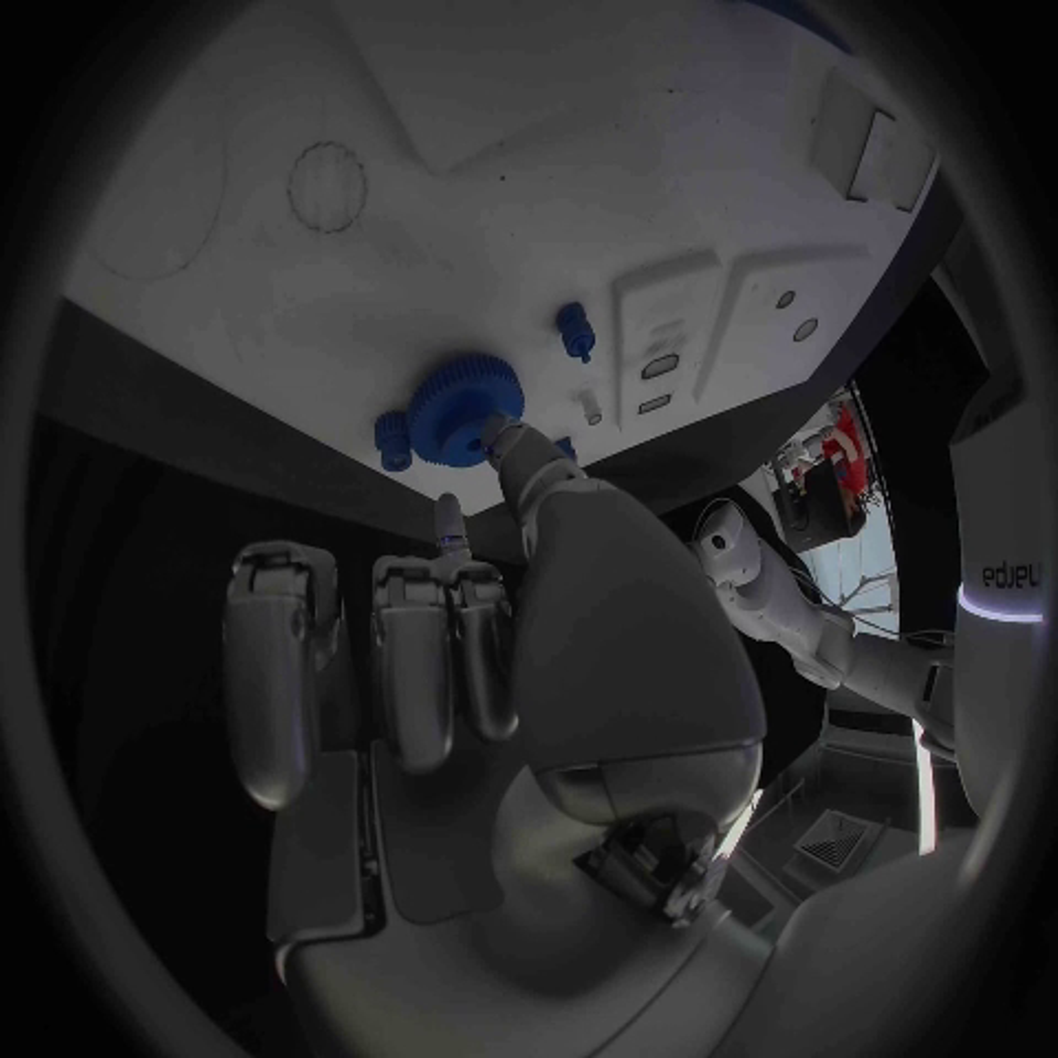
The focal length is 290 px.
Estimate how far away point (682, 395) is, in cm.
19.6
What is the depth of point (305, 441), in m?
0.136
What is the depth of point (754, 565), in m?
0.332
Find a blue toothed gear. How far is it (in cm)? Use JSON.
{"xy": [450, 408], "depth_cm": 13.2}
